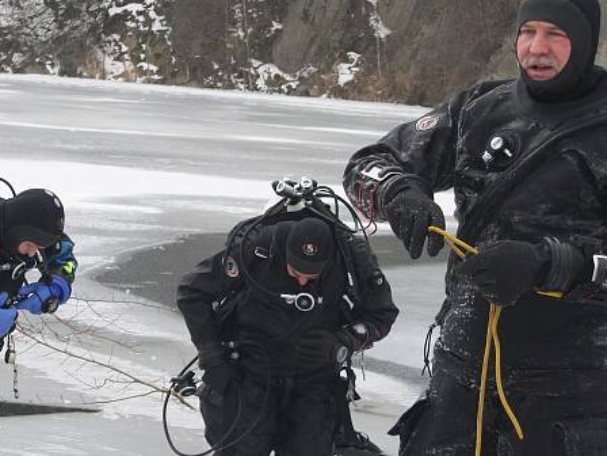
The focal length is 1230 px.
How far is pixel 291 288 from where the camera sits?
427 cm

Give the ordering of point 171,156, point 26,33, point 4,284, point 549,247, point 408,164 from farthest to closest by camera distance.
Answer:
point 26,33 → point 171,156 → point 4,284 → point 408,164 → point 549,247

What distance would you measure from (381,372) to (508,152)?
10.7 feet

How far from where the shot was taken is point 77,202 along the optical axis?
399 inches

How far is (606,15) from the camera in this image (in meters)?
26.3

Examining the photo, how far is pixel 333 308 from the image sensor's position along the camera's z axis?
434cm

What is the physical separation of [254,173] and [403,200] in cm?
1028

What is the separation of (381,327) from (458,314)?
1571 millimetres

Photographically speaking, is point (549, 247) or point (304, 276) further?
point (304, 276)

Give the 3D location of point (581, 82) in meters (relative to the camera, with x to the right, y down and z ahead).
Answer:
(0.61, -0.32, 2.71)

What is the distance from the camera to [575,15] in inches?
105

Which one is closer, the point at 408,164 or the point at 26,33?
the point at 408,164

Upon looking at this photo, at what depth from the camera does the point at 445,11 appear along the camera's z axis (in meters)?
32.4

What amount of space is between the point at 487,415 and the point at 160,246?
20.0 feet

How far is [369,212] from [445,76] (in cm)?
2796

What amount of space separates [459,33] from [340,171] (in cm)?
1899

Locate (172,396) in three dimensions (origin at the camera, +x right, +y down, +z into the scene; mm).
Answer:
(-554, 714, 5211)

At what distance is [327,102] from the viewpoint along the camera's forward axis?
29903 millimetres

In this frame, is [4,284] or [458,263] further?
[4,284]

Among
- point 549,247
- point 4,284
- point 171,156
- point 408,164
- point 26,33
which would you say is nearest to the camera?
point 549,247

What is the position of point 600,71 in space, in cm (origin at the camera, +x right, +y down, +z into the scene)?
(66, -35, 277)

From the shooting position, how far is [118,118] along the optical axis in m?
19.4

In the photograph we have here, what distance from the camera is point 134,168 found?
12.6 m
